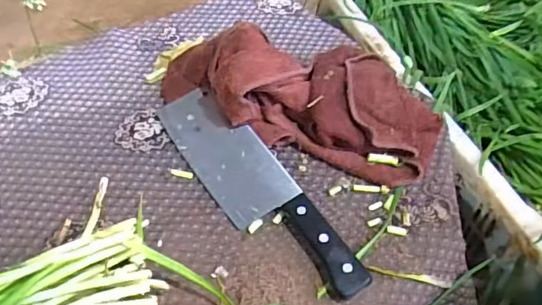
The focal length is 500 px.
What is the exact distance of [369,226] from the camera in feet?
1.418

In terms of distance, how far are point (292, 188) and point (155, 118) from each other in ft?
0.555

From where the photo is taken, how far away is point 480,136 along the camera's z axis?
55.6 cm

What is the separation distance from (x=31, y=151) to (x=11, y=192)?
0.050 metres

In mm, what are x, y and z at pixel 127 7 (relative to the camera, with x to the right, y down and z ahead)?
(-357, -361, 1237)

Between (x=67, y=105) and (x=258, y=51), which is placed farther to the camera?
(x=67, y=105)

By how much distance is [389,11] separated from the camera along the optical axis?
71.4 centimetres

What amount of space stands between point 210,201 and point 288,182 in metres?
0.072

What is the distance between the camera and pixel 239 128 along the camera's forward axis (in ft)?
1.585

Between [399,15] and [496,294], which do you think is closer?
[496,294]

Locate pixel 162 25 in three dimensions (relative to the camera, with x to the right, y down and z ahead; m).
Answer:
(-0.134, -0.158, 0.615)

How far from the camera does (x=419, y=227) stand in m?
0.433

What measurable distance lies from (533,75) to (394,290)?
351 millimetres

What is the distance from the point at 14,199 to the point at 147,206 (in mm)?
122

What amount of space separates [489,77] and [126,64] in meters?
0.432

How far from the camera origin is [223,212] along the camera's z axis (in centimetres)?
43.9

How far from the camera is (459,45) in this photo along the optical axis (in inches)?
25.94

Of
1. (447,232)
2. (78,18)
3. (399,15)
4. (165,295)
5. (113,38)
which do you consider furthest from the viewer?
(78,18)

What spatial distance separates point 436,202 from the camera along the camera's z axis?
450 mm

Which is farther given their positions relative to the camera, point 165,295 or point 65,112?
point 65,112

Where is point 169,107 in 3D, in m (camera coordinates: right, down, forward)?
(-0.105, -0.047, 0.513)

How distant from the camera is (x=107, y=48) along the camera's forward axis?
0.582m

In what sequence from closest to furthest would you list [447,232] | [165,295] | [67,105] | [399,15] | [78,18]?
[165,295], [447,232], [67,105], [399,15], [78,18]
